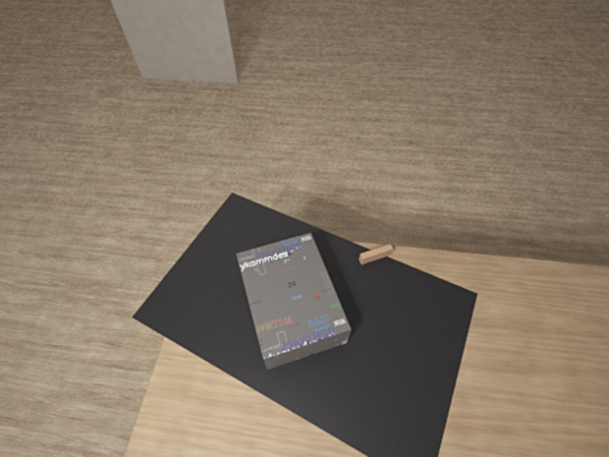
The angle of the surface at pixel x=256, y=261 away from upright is 90°.
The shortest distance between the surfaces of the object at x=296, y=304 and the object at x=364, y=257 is 8.4 centimetres.
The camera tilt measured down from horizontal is 56°.
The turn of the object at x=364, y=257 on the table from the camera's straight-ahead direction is 70°.
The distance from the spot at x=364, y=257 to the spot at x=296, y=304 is 17.5 centimetres.
